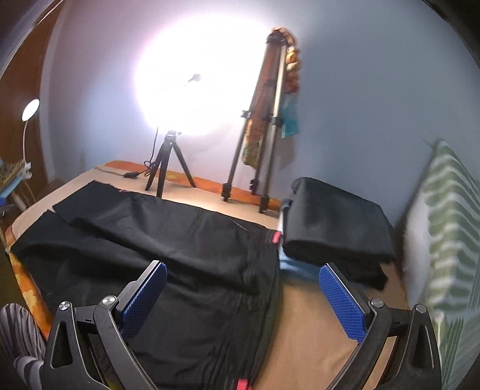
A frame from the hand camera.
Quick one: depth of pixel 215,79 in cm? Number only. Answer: 45.3
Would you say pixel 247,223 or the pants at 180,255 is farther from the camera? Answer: pixel 247,223
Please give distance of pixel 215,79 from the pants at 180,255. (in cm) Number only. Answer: 48.7
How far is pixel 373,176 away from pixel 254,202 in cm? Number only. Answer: 38.9
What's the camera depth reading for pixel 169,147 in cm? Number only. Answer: 45.3
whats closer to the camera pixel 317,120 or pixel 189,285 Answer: pixel 189,285
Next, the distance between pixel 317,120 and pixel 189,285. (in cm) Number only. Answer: 50.2
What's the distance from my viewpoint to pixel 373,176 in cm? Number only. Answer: 46.2
